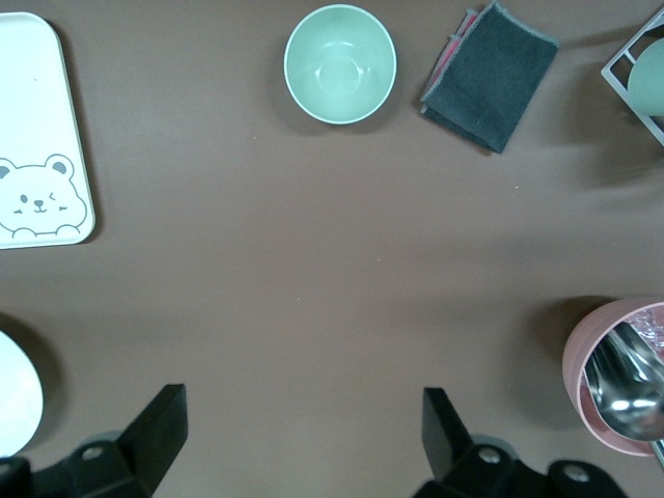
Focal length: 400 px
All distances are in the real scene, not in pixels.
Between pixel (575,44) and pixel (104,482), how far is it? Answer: approximately 59.4 centimeters
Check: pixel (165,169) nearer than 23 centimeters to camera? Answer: no
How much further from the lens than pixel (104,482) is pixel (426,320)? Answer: approximately 45.1 centimeters
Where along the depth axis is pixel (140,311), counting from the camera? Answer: approximately 53.8 centimeters
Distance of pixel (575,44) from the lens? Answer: approximately 47.4 centimeters
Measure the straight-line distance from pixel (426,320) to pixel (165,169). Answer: approximately 39.2 centimeters
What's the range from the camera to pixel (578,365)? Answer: approximately 48.4 centimeters
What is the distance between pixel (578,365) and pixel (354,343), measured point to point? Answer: approximately 27.8 centimeters
